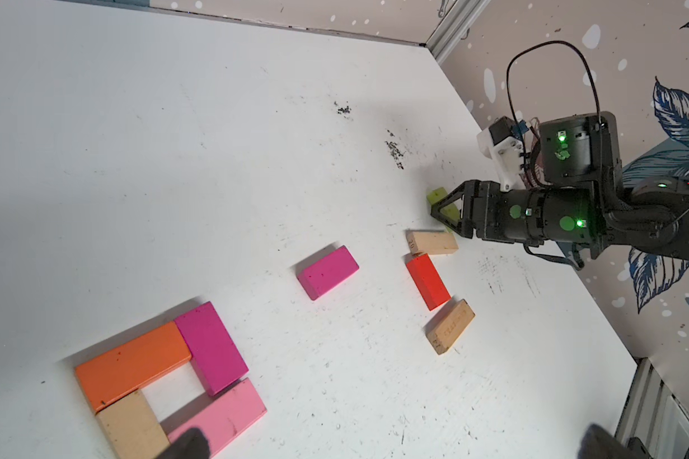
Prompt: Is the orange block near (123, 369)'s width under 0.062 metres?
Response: Yes

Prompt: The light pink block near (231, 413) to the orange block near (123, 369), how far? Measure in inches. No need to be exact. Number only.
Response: 3

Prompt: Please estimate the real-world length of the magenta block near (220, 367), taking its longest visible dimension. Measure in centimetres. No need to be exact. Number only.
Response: 6

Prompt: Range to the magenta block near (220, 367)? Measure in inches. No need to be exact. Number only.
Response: 11

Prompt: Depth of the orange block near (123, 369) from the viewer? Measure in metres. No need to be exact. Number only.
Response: 0.24

